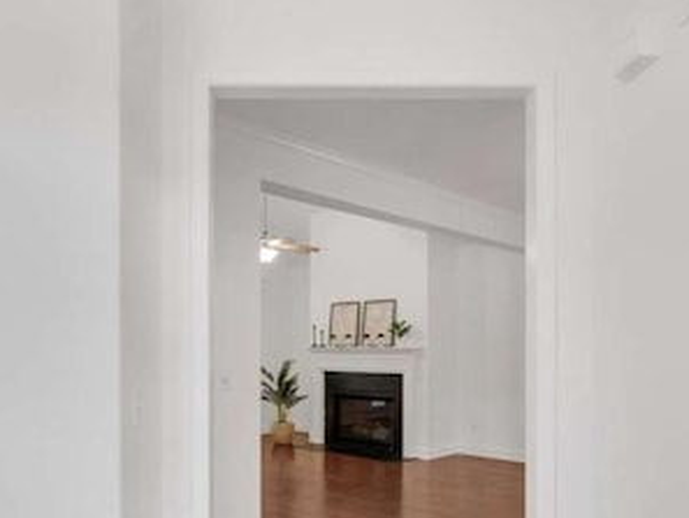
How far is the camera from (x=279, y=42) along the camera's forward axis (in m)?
2.16

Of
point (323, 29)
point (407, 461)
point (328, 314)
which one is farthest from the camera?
point (328, 314)

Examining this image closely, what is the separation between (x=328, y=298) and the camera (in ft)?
25.1

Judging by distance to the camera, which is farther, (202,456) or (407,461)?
(407,461)

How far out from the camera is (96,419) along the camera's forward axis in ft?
4.49

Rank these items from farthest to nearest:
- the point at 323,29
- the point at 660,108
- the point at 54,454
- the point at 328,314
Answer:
1. the point at 328,314
2. the point at 323,29
3. the point at 660,108
4. the point at 54,454

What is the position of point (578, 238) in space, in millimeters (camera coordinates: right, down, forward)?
(838, -48, 2136)

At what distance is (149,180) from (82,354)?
681 millimetres

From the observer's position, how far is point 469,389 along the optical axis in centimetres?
703

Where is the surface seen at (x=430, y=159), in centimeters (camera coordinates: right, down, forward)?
(63, -72, 454)

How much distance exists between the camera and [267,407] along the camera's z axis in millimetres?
8373

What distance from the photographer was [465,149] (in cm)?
437

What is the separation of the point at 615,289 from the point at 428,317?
4.78 metres

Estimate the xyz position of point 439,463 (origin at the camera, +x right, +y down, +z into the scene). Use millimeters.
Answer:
(1082, 2453, 6262)

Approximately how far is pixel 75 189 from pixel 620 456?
1.90 meters

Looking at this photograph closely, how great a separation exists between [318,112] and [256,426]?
1938 mm

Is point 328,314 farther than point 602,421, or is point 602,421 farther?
point 328,314

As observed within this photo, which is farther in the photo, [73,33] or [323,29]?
[323,29]

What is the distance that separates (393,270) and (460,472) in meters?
2.59

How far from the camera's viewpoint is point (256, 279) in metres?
3.39

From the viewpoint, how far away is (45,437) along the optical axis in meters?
1.28

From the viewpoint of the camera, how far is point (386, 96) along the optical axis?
2.26 metres

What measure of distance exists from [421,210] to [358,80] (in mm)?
3034
